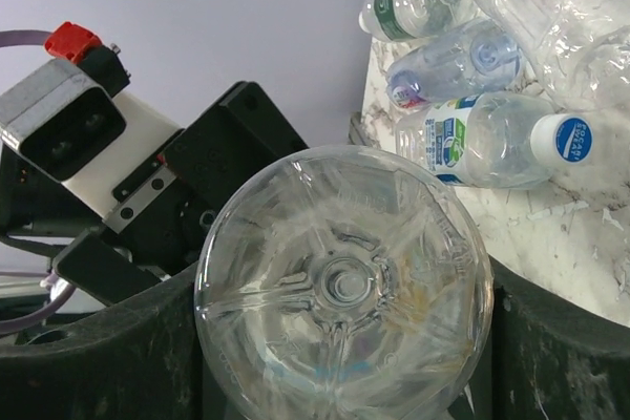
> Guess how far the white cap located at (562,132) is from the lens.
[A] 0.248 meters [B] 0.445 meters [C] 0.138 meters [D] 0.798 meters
A
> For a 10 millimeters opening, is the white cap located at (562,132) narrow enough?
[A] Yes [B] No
B
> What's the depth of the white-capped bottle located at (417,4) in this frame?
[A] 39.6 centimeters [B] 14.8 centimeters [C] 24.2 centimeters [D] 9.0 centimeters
A
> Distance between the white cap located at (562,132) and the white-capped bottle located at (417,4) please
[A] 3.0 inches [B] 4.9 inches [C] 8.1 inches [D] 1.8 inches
C
